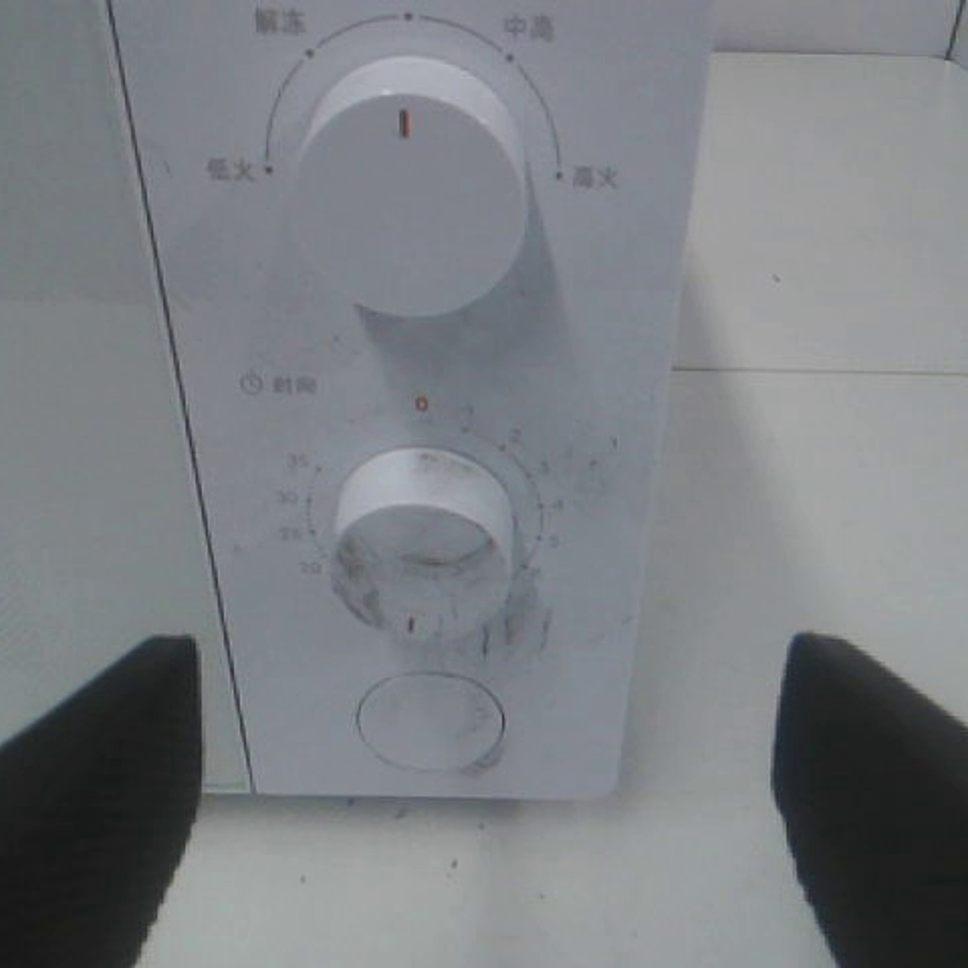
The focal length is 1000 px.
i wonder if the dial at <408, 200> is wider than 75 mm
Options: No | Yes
No
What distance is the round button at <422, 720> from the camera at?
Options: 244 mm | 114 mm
244 mm
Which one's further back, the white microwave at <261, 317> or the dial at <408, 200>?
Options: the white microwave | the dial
the white microwave
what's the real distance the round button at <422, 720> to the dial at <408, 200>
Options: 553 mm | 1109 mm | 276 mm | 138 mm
138 mm
